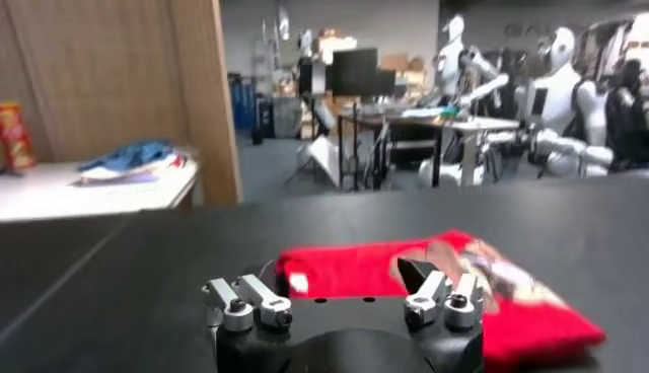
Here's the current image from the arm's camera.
Estimate how far from the lens pixel column 78, row 336 is. Answer in a sentence.
The depth of pixel column 78, row 336 is 335 mm.

Tell me the distance from the viewpoint to pixel column 195, row 249. Answer in a sentence.
The camera sees pixel column 195, row 249 at a depth of 508 mm.

Pixel column 121, row 109 and pixel column 584, row 127: which one is nearer to the camera? Answer in a sentence.
Of pixel column 121, row 109 and pixel column 584, row 127, the shallower in depth is pixel column 121, row 109.

